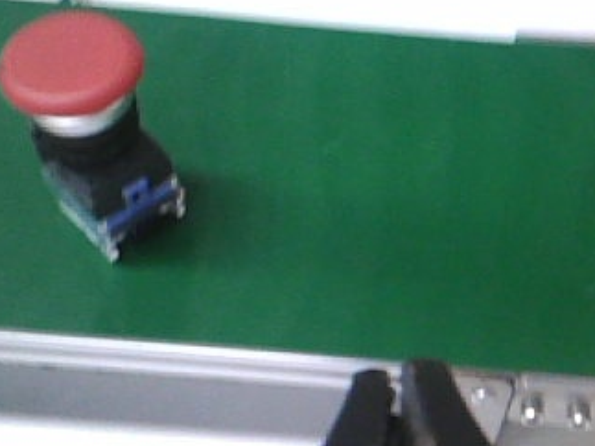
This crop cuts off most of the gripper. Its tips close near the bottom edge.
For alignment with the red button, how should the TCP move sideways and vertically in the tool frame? 9.1 cm left, 1.6 cm up.
